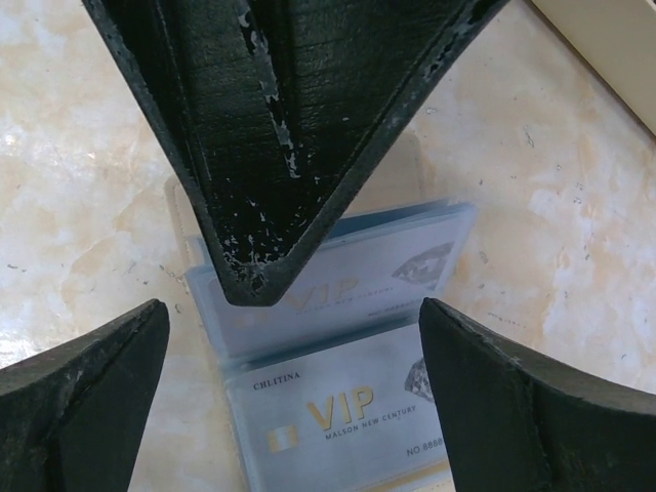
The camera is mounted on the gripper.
- the point at x=642, y=412 depth value: 6.1 centimetres.
- the point at x=171, y=40 depth value: 7.5 centimetres.
- the point at x=334, y=201 depth value: 8.3 centimetres.
- the point at x=214, y=303 depth value: 15.7 centimetres.
- the point at x=140, y=134 depth value: 16.9 centimetres.
- the point at x=111, y=327 depth value: 11.0 centimetres.
- the point at x=568, y=396 camera depth: 7.5 centimetres.
